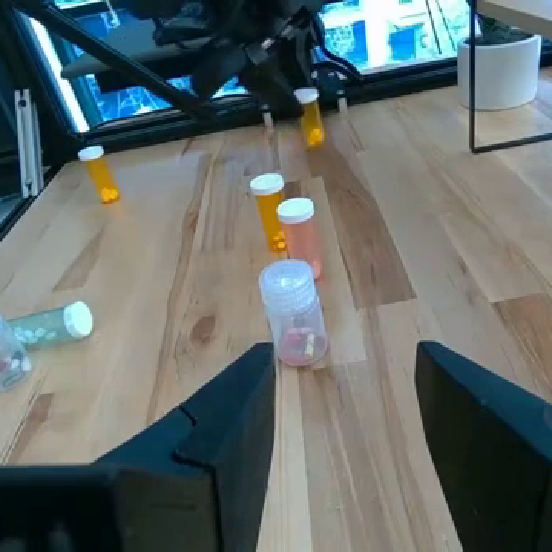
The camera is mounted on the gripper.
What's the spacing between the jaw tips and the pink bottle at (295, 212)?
The pink bottle at (295, 212) is 247 millimeters away.

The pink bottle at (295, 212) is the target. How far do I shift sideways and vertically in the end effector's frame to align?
The gripper should go 20 millimeters to the left and 23 millimeters down.

